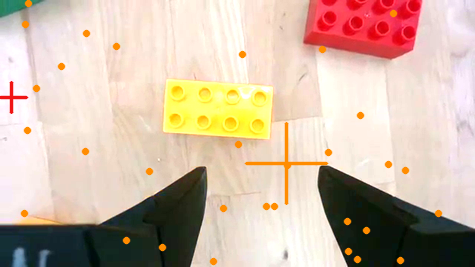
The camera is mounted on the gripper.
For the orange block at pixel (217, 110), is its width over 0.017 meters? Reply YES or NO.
YES
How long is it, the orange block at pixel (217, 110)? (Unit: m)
0.062 meters
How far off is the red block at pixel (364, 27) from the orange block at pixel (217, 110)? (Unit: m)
0.102 meters
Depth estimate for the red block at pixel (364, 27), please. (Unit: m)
0.143 meters
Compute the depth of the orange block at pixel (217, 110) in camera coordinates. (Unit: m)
0.139 meters
